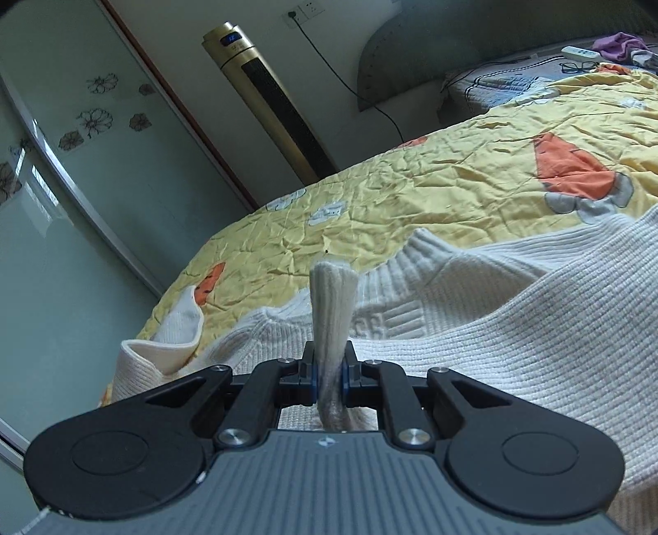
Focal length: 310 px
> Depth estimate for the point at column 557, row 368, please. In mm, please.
Approx. 123 millimeters
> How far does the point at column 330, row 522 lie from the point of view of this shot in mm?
Approx. 35 millimeters
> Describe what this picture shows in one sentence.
A black and grey gripper pinches part of a white ribbed garment lying on a bed with a patterned quilt, with a tall gold appliance and a glossy wardrobe with flower designs in the background.
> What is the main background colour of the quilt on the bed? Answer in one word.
Yellow
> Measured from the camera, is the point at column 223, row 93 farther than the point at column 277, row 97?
Yes
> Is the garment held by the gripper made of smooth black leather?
No, it's white ribbed knit fabric.
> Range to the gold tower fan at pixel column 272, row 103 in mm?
Approx. 805 millimeters
